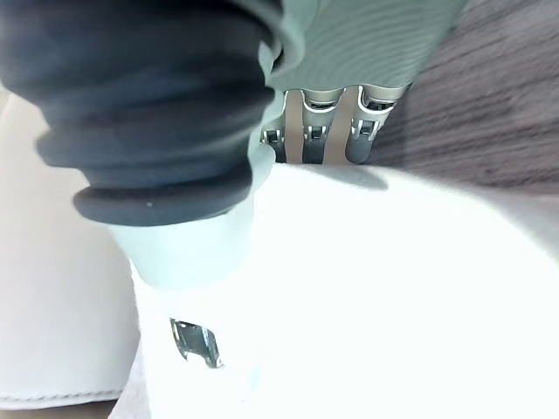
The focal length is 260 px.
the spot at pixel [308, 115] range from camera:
0.131 metres
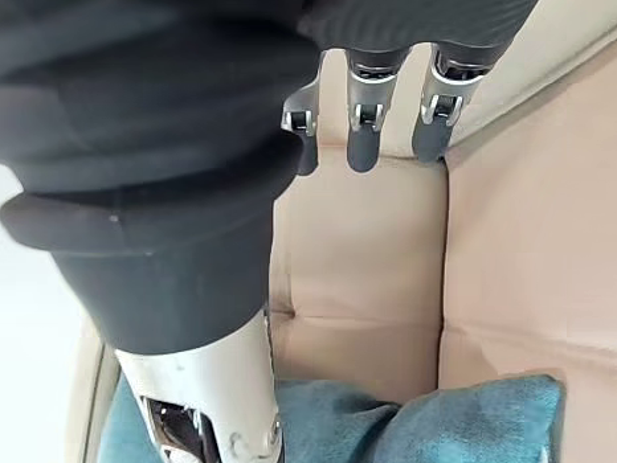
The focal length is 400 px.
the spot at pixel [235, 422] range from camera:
0.096 metres
